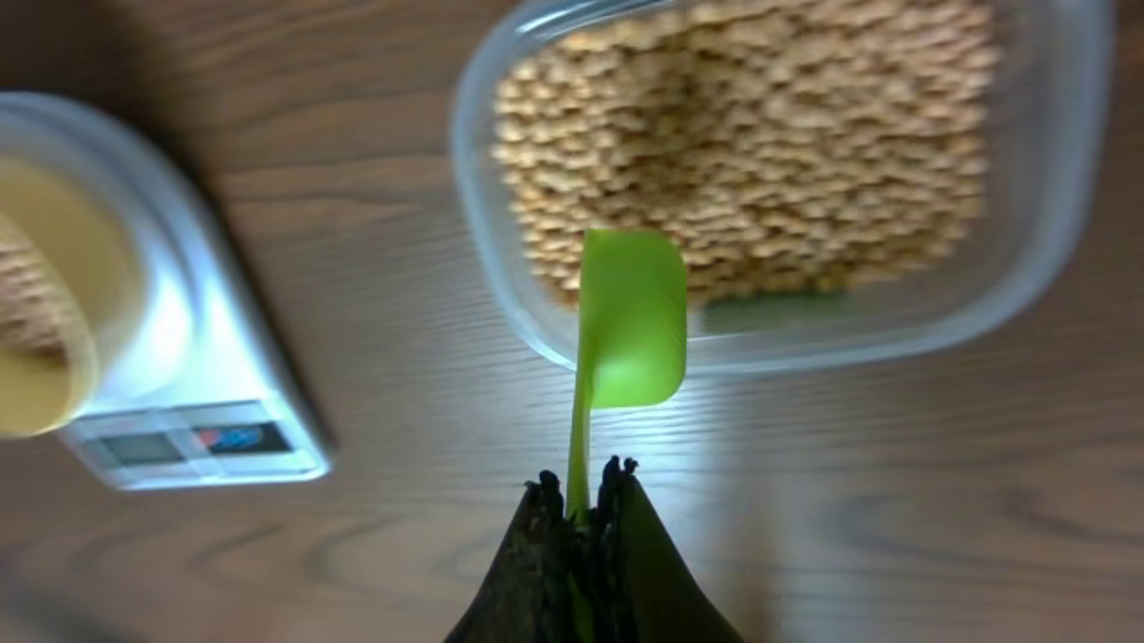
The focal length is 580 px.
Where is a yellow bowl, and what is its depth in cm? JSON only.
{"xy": [61, 222], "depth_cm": 21.5}
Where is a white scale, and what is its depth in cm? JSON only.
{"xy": [197, 418], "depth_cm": 31.2}
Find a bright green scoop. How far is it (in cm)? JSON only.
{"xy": [633, 274], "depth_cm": 12.3}
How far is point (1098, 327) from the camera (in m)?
0.23
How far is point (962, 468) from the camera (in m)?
0.27
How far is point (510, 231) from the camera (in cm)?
18.2
